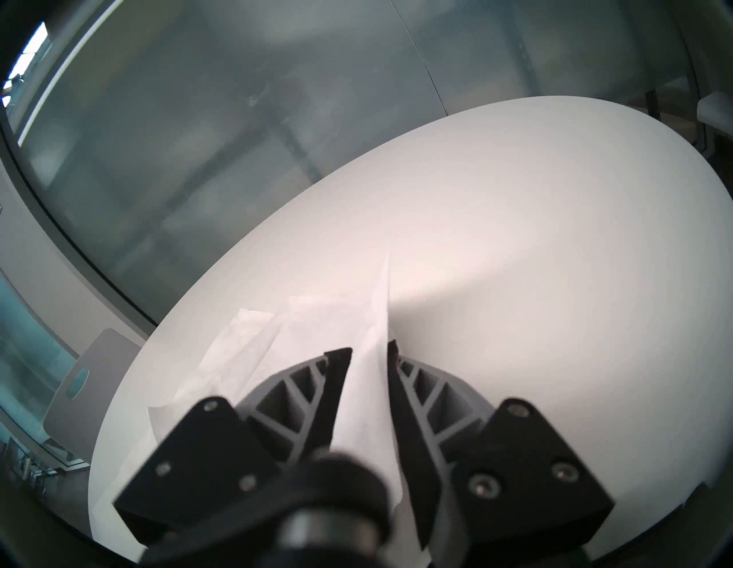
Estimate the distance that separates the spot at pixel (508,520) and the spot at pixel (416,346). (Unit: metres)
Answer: roughly 0.131 m
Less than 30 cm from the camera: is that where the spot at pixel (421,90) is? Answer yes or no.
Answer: no
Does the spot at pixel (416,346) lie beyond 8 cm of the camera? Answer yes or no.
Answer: yes
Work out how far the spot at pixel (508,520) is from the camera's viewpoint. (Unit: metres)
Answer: roughly 0.041 m
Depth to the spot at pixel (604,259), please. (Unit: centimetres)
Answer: roughly 14.1 cm
